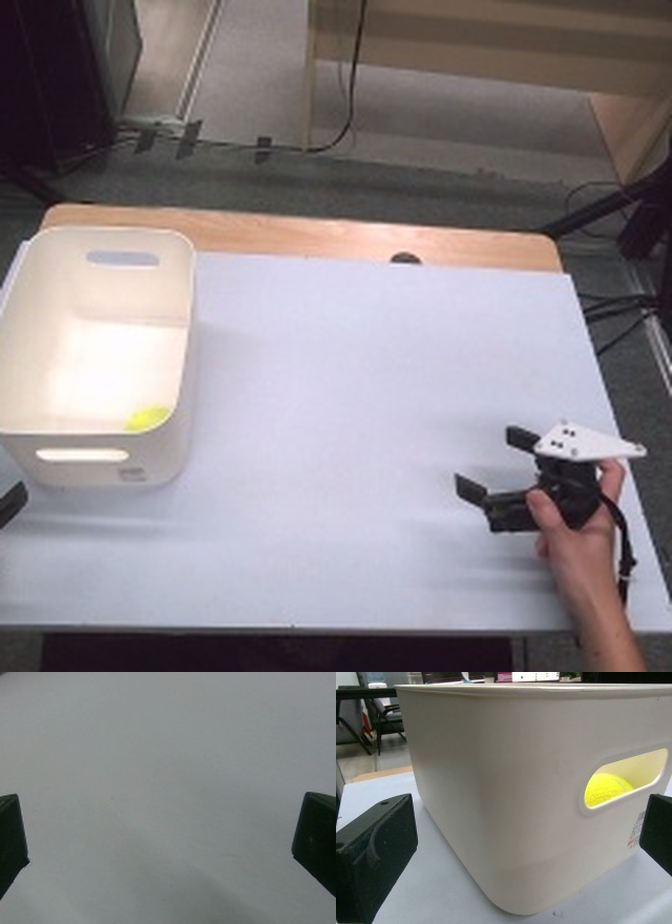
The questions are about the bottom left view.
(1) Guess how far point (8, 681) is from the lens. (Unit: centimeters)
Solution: Maybe 31.4 cm.
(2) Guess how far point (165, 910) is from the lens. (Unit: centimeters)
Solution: Maybe 13.3 cm.
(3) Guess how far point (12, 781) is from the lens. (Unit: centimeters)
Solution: Maybe 20.0 cm.
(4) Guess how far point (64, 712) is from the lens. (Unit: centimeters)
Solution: Maybe 25.9 cm.
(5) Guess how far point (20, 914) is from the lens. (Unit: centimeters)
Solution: Maybe 13.3 cm.
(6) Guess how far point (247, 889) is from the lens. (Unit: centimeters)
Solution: Maybe 13.9 cm.
